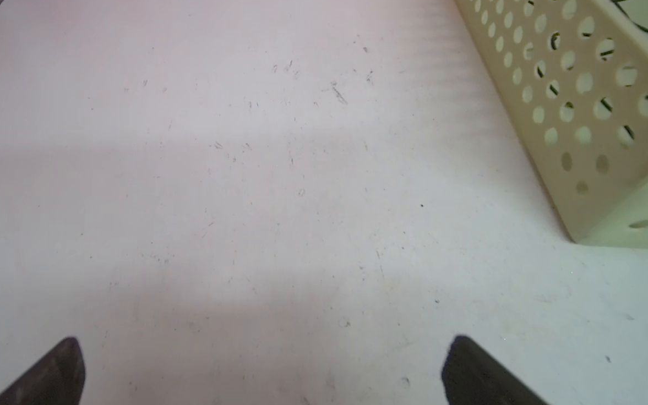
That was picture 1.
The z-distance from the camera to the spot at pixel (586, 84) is 17cm.
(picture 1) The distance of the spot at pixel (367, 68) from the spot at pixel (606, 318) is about 17cm.
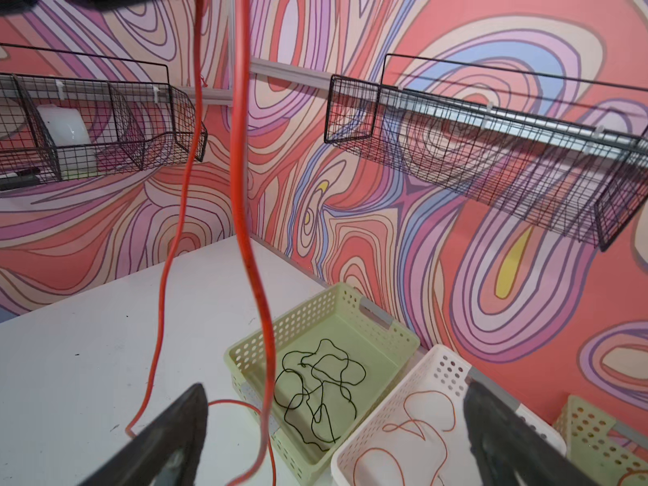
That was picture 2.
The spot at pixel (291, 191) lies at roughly 78cm from the camera.
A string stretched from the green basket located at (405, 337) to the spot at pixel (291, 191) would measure 47cm.
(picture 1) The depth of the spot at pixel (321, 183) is 21cm.
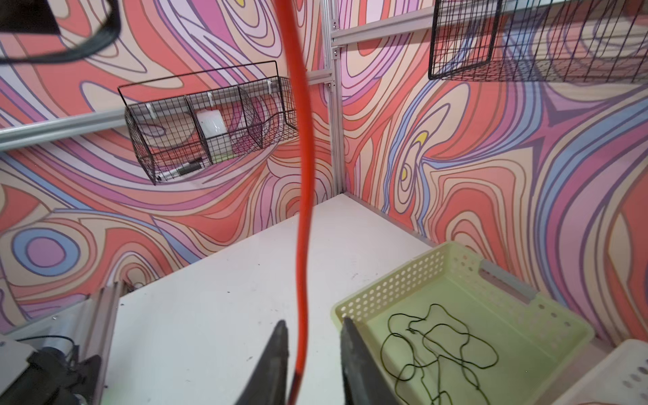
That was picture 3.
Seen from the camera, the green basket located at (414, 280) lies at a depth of 45cm.
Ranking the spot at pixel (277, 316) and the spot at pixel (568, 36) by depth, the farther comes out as the spot at pixel (277, 316).
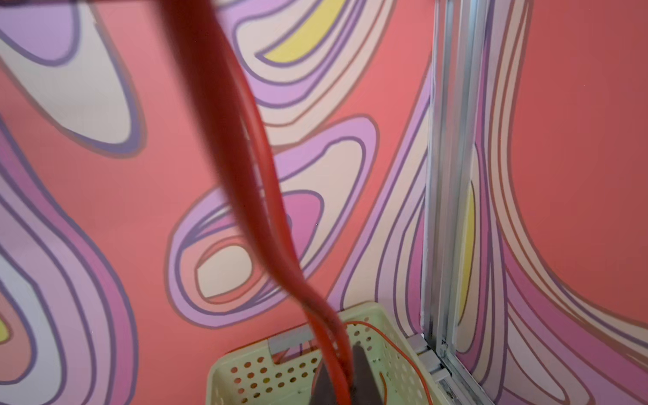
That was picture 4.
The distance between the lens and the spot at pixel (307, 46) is 26cm.
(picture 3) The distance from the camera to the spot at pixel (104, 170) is 52cm.
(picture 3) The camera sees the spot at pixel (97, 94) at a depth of 47cm.
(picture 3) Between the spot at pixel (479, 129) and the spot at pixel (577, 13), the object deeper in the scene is the spot at pixel (479, 129).
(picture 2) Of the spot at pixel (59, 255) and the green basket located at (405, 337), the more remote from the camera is the spot at pixel (59, 255).
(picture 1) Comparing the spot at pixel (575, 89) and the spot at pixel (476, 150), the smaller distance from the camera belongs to the spot at pixel (575, 89).
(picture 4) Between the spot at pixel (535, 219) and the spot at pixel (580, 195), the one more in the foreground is the spot at pixel (580, 195).
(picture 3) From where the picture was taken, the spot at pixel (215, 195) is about 67cm away.
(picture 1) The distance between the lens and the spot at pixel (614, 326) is 18cm.
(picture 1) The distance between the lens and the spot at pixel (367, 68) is 26cm.
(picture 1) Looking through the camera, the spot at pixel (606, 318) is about 18cm away.
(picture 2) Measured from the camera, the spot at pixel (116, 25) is 53cm away.
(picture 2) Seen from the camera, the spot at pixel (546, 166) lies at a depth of 41cm.
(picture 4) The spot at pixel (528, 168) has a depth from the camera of 25cm.
